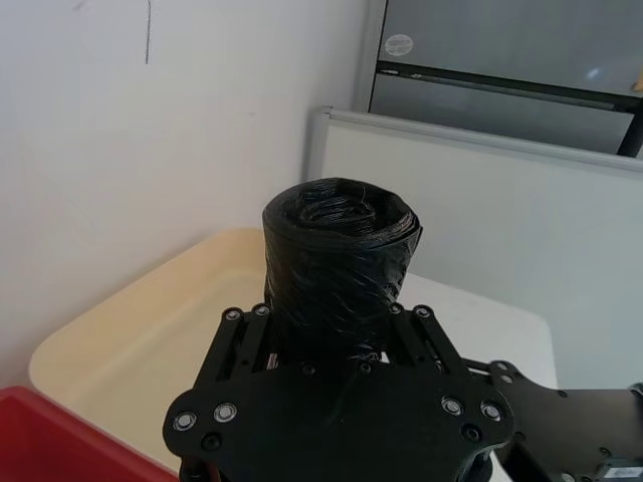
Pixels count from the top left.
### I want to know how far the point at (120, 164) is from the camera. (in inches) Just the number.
16.4

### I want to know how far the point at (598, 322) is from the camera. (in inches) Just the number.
31.5

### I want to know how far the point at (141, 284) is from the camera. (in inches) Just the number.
17.8

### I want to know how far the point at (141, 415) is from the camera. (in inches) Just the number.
15.2

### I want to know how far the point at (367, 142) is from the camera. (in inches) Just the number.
32.0

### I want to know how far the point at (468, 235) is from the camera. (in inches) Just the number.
32.2

